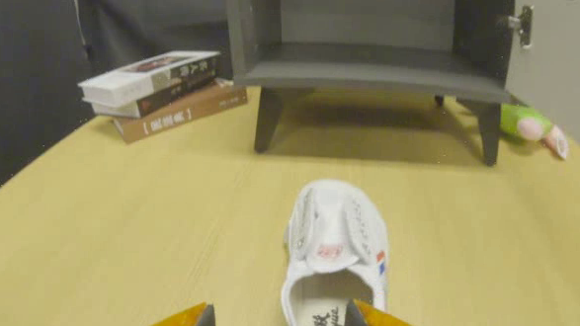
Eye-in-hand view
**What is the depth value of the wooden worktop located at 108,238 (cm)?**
Looks like 31.3 cm.

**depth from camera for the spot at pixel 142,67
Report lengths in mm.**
Maybe 570 mm.

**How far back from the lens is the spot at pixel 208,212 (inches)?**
14.1 in from the camera.

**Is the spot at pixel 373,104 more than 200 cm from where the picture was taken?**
Nope.

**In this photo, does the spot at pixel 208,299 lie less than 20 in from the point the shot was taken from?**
Yep.

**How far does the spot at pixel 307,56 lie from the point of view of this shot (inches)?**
The camera is 19.1 in from the spot at pixel 307,56.

